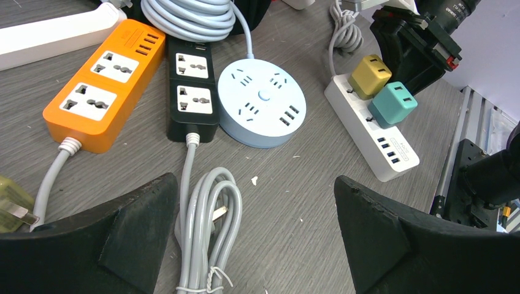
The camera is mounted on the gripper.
If this image were rotated 180 degrees, which side of the power strip @ (390, 156) would the gripper be on, right or left? right
Reading the camera's view from left to right, is the gripper reached before the yellow plug @ (371, 76)? yes
